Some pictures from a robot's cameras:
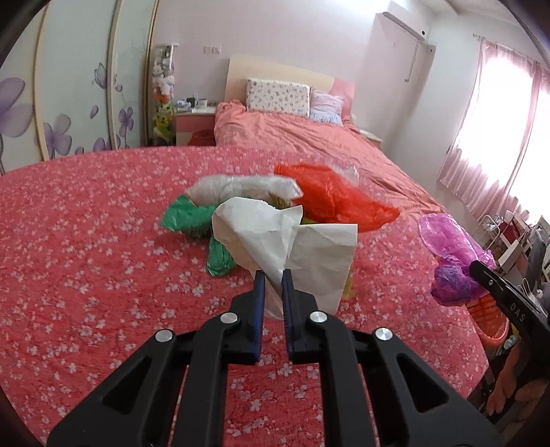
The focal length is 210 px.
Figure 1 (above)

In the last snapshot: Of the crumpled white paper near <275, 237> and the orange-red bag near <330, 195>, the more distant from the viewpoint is the orange-red bag.
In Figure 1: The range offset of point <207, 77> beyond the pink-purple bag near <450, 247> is 1.572m.
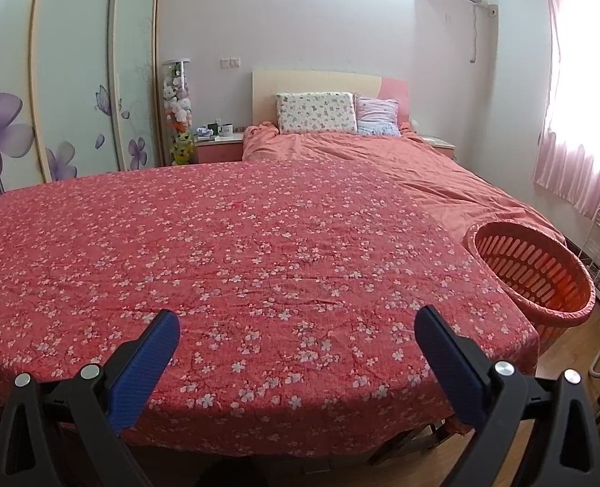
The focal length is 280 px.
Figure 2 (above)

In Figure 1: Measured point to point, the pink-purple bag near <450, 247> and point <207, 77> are 2.397m apart.
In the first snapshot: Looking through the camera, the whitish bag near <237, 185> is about 0.237m away.
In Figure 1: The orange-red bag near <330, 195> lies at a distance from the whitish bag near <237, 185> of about 0.118m.
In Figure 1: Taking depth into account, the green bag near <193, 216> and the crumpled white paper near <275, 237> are 0.135m apart.
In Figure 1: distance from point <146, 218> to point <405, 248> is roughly 0.393m
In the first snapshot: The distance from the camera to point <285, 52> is 1.724m.
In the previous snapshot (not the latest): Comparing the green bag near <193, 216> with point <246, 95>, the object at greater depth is point <246, 95>.
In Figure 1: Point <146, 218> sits 0.243m from the camera.
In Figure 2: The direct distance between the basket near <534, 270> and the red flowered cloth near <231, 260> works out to 0.582m.
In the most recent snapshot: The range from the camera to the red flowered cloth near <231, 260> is 0.320m.
